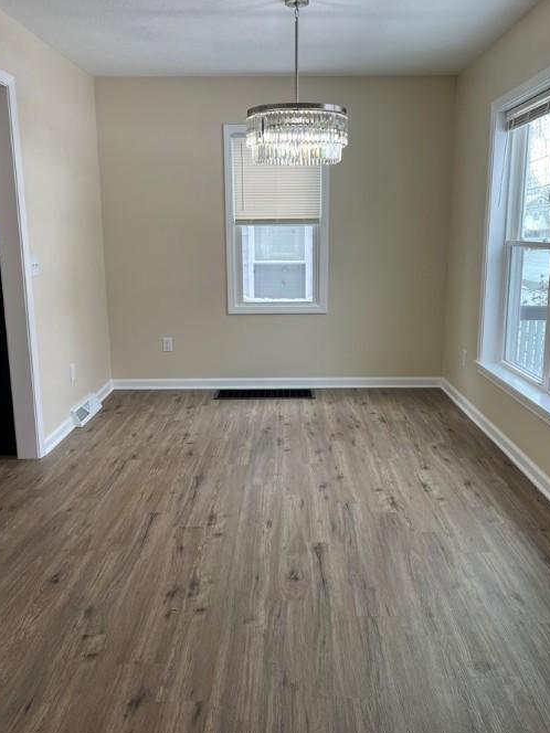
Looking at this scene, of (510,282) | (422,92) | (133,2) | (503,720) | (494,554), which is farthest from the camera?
(422,92)

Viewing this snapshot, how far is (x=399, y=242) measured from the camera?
491 centimetres

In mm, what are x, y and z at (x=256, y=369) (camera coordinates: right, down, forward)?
(-163, 23, 5193)

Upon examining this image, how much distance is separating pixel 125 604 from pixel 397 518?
1.36 metres

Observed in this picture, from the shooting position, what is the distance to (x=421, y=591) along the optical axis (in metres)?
2.30

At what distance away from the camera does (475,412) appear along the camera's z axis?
4.24 meters

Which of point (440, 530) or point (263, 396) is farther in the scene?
point (263, 396)

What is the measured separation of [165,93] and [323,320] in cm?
231

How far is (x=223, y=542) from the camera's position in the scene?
8.82ft

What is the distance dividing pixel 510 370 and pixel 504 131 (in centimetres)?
159

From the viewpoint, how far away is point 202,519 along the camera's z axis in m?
2.91

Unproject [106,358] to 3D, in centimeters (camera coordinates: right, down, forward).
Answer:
(-148, -8, 508)

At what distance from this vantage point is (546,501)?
117 inches

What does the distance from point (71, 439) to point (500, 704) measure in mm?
3153

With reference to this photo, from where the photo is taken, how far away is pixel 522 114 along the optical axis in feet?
11.1

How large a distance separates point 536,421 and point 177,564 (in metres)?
2.07

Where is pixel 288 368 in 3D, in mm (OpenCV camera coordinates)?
(127, 13, 5188)

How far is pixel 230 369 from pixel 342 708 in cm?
364

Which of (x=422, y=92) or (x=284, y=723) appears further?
(x=422, y=92)

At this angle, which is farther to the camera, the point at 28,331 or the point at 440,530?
the point at 28,331

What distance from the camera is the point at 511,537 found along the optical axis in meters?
2.67

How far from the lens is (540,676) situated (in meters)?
1.84

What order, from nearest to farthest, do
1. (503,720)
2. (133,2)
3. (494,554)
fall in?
(503,720) < (494,554) < (133,2)
